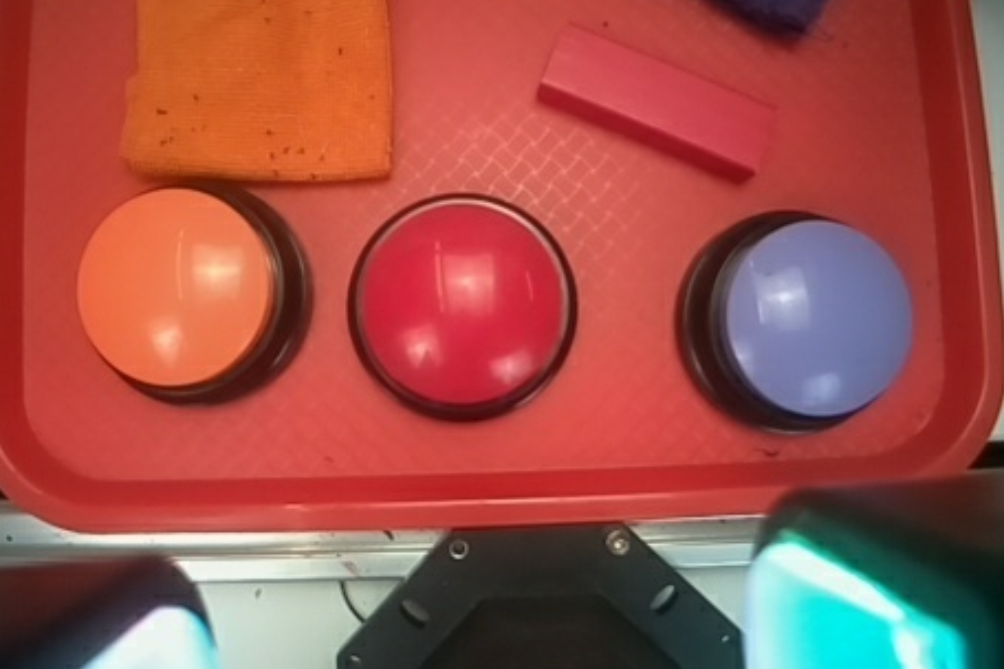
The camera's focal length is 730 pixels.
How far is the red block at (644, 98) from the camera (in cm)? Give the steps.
Real span ≈ 10.3 cm
Endpoints: (551, 60), (765, 148)
Span in the image = √((765 - 551)² + (148 - 60)²) = 231 px
Depth = focal length · real span / span in the image = 730 · 10.3 / 231 = 32.5 cm
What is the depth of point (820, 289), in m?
0.287
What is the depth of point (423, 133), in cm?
33.3
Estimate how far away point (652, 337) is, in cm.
32.8
